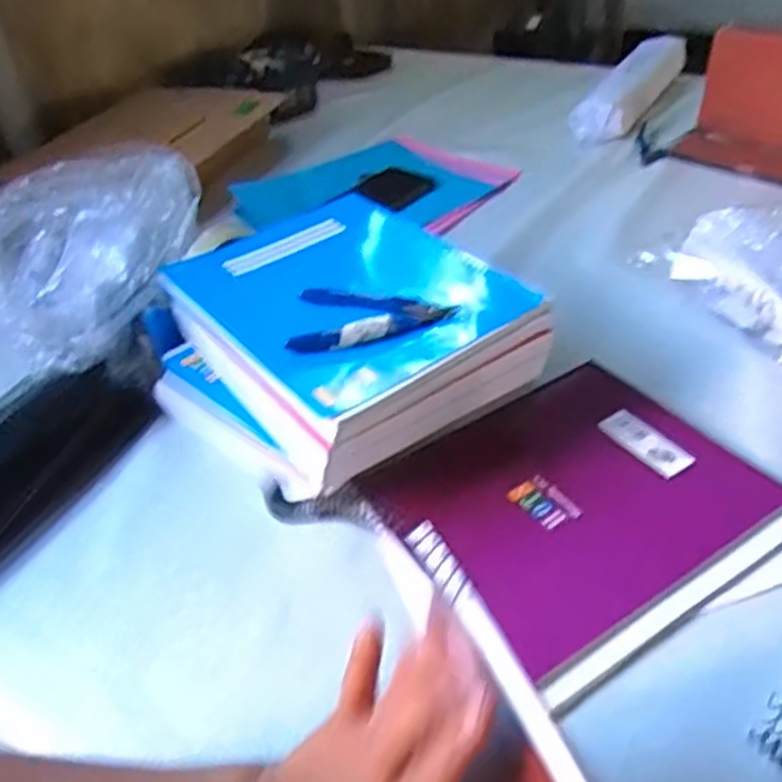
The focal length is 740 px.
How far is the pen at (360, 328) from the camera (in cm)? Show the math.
Edges: (287, 349), (456, 310)
Physical span parallel to the image plane: about 12.2 cm
Span in pixels = sqrt((456 - 287)^2 + (349 - 310)^2) = 173 px
Depth = focal length * physical span / span in pixels = 740 * 12.2 / 173 = 52.2 cm
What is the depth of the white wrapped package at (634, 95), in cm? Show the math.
Edges: (578, 140), (682, 37)
Physical span parallel to the image plane: about 21.7 cm
Span in pixels = sqrt((682 - 578)^2 + (140 - 37)^2) = 146 px
Depth = focal length * physical span / span in pixels = 740 * 21.7 / 146 = 110.0 cm
